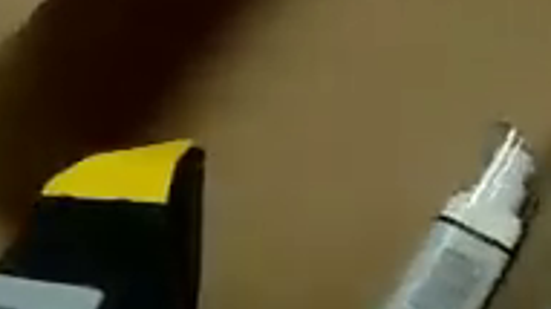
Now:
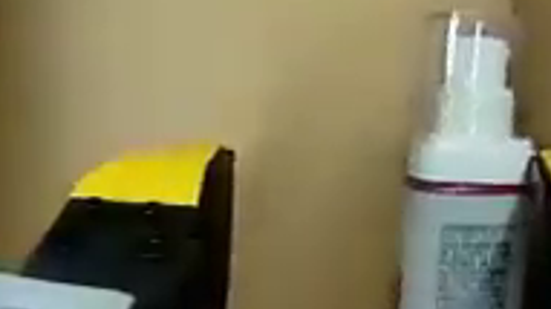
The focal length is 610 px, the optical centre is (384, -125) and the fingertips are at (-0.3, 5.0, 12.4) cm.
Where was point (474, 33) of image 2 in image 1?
[518, 145]
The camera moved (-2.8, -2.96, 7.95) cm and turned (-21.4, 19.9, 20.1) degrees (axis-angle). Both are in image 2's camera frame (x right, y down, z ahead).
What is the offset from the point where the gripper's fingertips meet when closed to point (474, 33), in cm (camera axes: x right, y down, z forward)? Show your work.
Same point in image 1: (518, 145)
Lens distortion: too large to triangulate
Depth ≈ 13.8 cm
Right of the camera = (x − centre x) × depth ÷ focal length = (474 − 384) × 13.8 ÷ 610 = 2.0 cm
Down from the camera = (y − centre y) × depth ÷ focal length = (33 − (-125)) × 13.8 ÷ 610 = 3.6 cm
Offset = (right, down, depth) − fingertips = (2.0, 3.6, 13.8) − (-0.3, 5.0, 12.4) = (2.3, -1.4, 1.4) cm
Between the fingers? maybe
